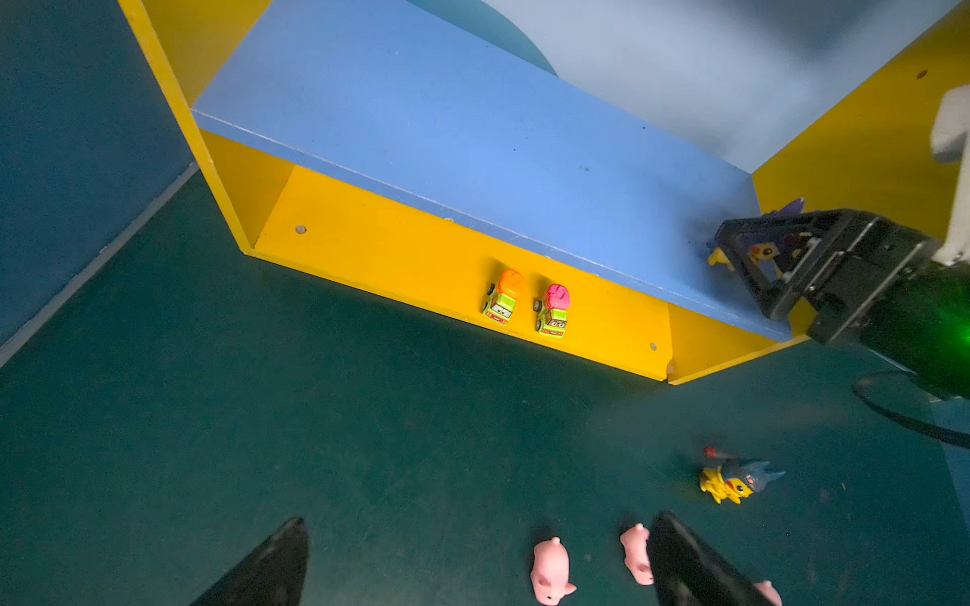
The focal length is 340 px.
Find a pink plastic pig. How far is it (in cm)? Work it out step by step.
Position in the image: (550, 571)
Edge pixels: (531, 577), (568, 568)
Size in the image = sqrt((568 - 531)^2 + (577 - 568)^2) = 38 px
Real size ≈ 3.2 cm
Distance from the camera = focal length * real size / size in the image = 340 * 3.2 / 38 = 28.6 cm
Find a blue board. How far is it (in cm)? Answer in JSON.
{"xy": [358, 89], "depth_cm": 24.9}
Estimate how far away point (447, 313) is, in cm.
36.0
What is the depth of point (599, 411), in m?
0.379
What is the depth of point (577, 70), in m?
0.416
